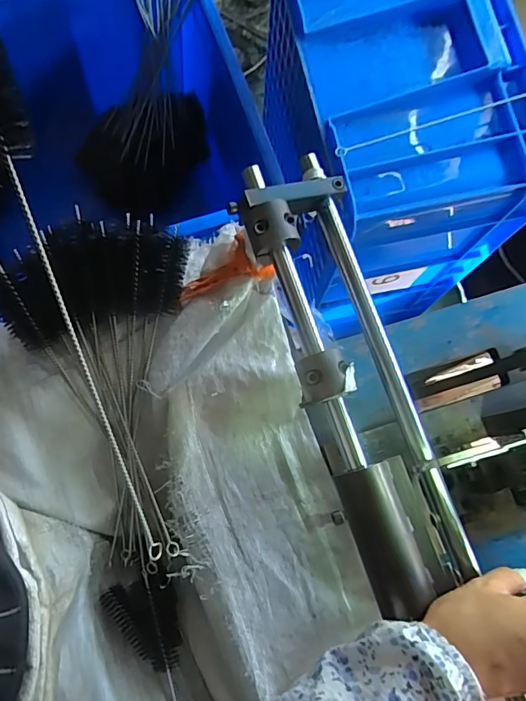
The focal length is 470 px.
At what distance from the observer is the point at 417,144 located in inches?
23.15

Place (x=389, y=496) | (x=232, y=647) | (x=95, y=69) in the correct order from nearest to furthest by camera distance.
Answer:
(x=389, y=496) < (x=232, y=647) < (x=95, y=69)

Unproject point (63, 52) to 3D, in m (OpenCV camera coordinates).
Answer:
(-0.324, -0.476, 0.773)

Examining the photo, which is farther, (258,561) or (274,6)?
(274,6)

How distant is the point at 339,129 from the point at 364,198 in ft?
0.305

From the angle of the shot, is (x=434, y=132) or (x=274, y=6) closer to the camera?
(x=434, y=132)

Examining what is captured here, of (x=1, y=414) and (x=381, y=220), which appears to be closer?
(x=1, y=414)

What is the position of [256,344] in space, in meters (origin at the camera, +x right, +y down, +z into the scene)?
(-0.008, -0.003, 0.442)

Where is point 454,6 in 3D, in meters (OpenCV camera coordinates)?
(0.224, -0.407, 0.633)

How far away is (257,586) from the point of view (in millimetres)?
408

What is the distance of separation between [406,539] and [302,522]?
12.6 centimetres

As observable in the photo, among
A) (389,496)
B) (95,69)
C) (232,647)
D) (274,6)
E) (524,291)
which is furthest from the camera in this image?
(95,69)

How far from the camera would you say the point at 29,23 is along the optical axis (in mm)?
718

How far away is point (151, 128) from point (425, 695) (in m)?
0.811

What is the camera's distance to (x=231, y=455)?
1.434ft

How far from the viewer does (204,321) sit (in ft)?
1.436

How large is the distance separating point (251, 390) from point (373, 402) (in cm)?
13.2

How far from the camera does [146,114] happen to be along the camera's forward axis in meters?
0.773

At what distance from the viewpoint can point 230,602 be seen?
1.301 feet

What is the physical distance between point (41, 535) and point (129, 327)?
0.204 meters

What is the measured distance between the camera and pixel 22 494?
0.397 metres

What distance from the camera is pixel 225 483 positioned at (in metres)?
0.429

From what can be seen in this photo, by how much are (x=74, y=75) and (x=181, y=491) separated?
0.754 metres
